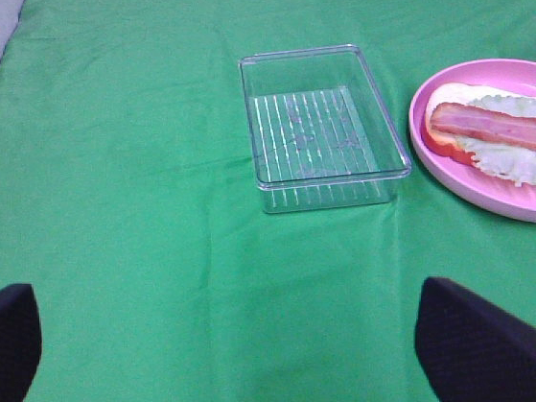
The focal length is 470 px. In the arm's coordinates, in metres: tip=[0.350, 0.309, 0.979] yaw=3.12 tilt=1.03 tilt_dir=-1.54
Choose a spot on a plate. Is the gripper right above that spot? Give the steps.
Plate: pixel (499, 196)
Where the gripper would land: below the image
Gap right in the image ≈ 0.230 m
Gap up in the image ≈ 0.209 m
Image right, in the arm's axes = (cos(yaw), sin(yaw)) = (cos(3.12), sin(3.12)) = (-1.000, 0.022)
Image up, in the arm's axes = (-sin(yaw), cos(yaw)) = (-0.022, -1.000)
Move = gap right * image right + gap up * image up = 0.230 * (-1.000, 0.022) + 0.209 * (-0.022, -1.000) = (-0.235, -0.204) m
New position = tip + move = (0.350, 0.309) + (-0.235, -0.204) = (0.115, 0.105) m
Distance to move = sqrt((-0.235)^2 + (-0.204)^2) = 0.311 m
Lined up (within 0.02 m)? 0.311 >= 0.02, so no
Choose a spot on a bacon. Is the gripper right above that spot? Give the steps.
Bacon: pixel (452, 118)
Where the gripper would land: below the image
Gap right in the image ≈ 0.204 m
Gap up in the image ≈ 0.287 m
Image right, in the arm's axes = (cos(yaw), sin(yaw)) = (cos(3.12), sin(3.12)) = (-1.000, 0.022)
Image up, in the arm's axes = (-sin(yaw), cos(yaw)) = (-0.022, -1.000)
Move = gap right * image right + gap up * image up = 0.204 * (-1.000, 0.022) + 0.287 * (-0.022, -1.000) = (-0.210, -0.283) m
New position = tip + move = (0.350, 0.309) + (-0.210, -0.283) = (0.140, 0.026) m
Distance to move = sqrt((-0.210)^2 + (-0.283)^2) = 0.352 m
Lined up (within 0.02 m)? 0.352 >= 0.02, so no
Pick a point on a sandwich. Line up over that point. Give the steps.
Sandwich: pixel (481, 126)
Where the gripper would land: below the image
Gap right in the image ≈ 0.228 m
Gap up in the image ≈ 0.275 m
Image right, in the arm's axes = (cos(yaw), sin(yaw)) = (cos(3.12), sin(3.12)) = (-1.000, 0.022)
Image up, in the arm's axes = (-sin(yaw), cos(yaw)) = (-0.022, -1.000)
Move = gap right * image right + gap up * image up = 0.228 * (-1.000, 0.022) + 0.275 * (-0.022, -1.000) = (-0.234, -0.270) m
New position = tip + move = (0.350, 0.309) + (-0.234, -0.270) = (0.116, 0.039) m
Distance to move = sqrt((-0.234)^2 + (-0.270)^2) = 0.357 m
Lined up before the move (within 0.02 m)? 0.357 >= 0.02, so no
